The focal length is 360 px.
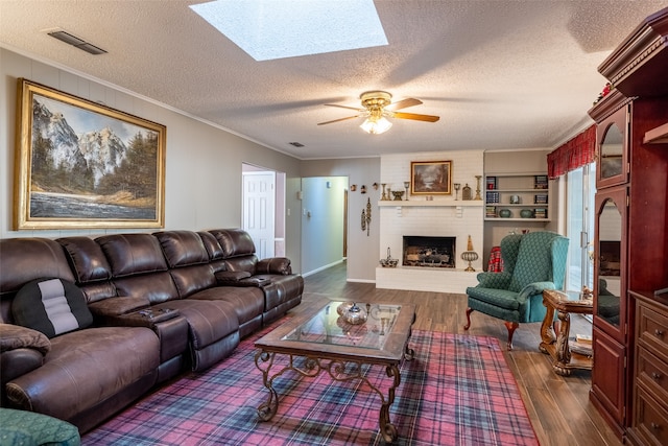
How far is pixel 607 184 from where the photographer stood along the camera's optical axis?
2295mm

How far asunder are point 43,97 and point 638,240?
4.16 metres

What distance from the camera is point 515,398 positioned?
2.46 meters

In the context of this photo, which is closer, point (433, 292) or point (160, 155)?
point (160, 155)

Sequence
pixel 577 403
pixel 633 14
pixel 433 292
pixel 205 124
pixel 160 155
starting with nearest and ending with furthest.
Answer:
pixel 633 14 → pixel 577 403 → pixel 160 155 → pixel 205 124 → pixel 433 292

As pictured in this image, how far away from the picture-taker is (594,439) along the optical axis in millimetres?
2021

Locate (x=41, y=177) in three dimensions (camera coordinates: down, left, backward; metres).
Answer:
(-0.36, 2.26, -2.78)

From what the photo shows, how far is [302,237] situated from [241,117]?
11.4ft

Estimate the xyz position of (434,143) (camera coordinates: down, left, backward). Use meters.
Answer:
(-1.27, -1.61, -5.75)

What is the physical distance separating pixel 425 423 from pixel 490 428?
369 millimetres

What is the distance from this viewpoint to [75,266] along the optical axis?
271 cm

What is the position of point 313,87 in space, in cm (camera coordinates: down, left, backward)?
(-125, 19, -330)

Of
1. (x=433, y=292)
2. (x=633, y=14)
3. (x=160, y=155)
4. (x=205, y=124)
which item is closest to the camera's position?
(x=633, y=14)

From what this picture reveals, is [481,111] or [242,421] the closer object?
[242,421]

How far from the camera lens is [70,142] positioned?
2.99 meters

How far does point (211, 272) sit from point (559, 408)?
3.38 metres

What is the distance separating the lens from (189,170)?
14.3 feet

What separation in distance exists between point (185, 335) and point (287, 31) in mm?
2301

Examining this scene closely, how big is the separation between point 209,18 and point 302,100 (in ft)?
5.14

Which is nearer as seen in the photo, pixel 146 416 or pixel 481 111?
pixel 146 416

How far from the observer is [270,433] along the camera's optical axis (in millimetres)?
2041

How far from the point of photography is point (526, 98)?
354cm

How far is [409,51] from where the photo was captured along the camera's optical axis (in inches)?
101
